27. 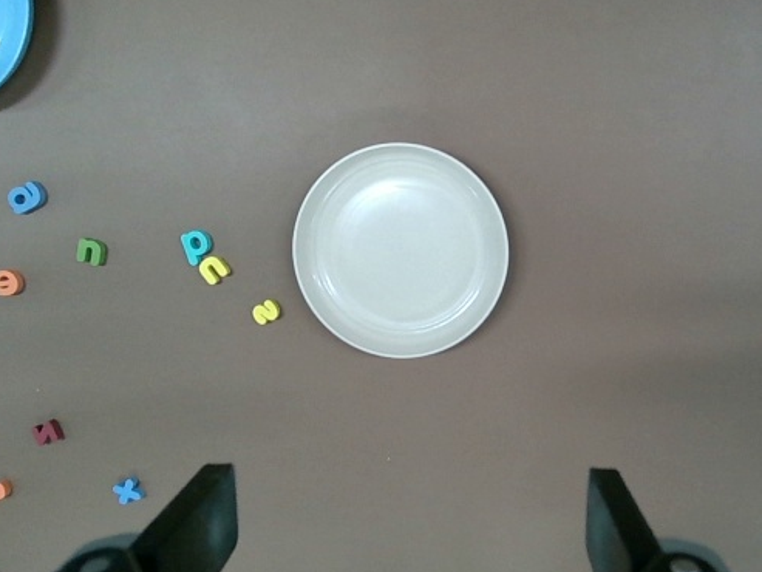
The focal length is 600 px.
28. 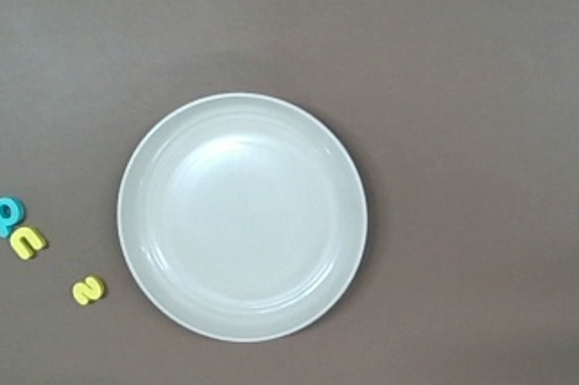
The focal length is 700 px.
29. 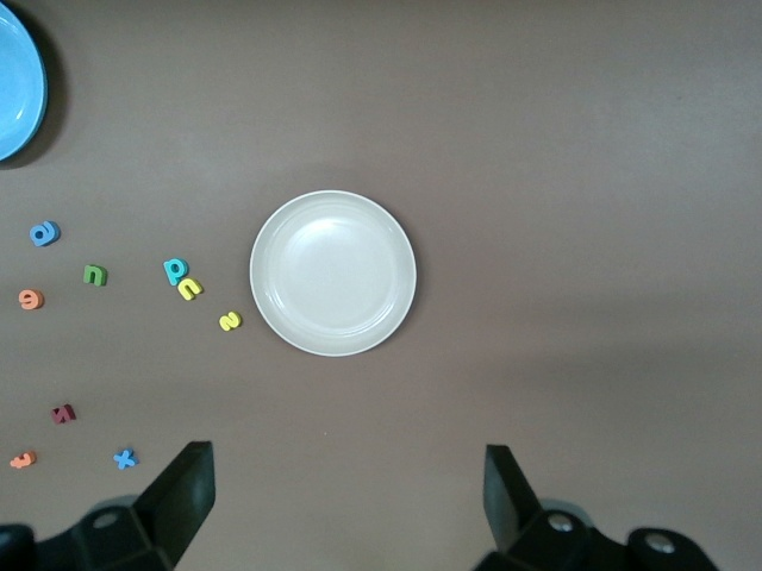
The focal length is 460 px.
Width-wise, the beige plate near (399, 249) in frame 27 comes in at 20.0cm.
